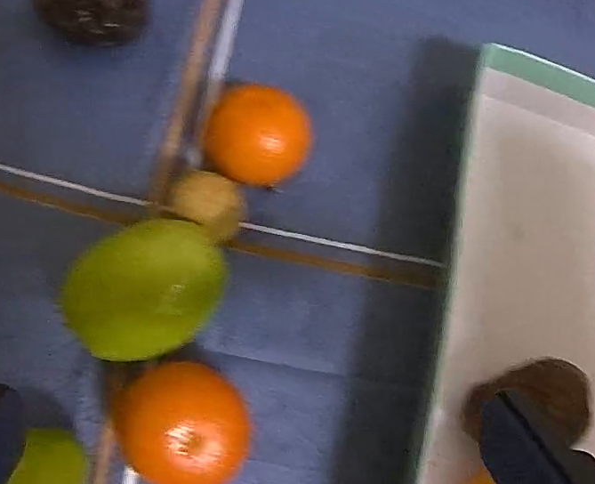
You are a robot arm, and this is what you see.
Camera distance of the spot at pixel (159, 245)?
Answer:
14.6 centimeters
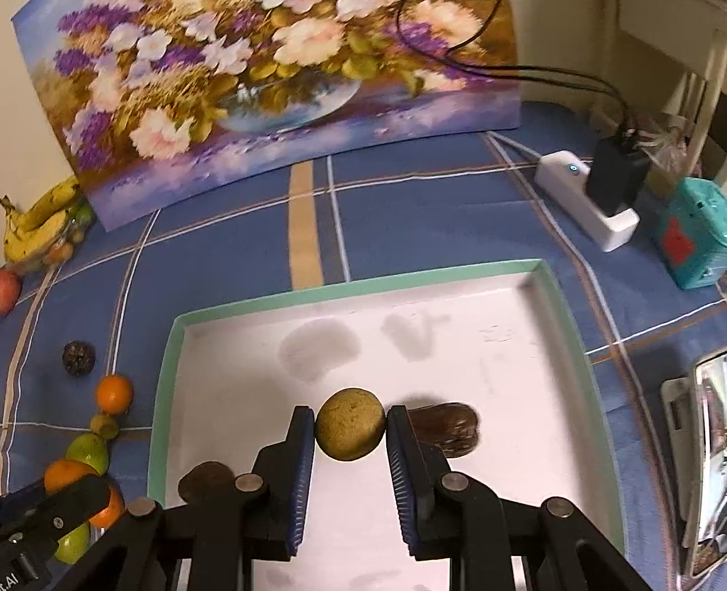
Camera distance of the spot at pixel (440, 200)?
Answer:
32.3 centimeters
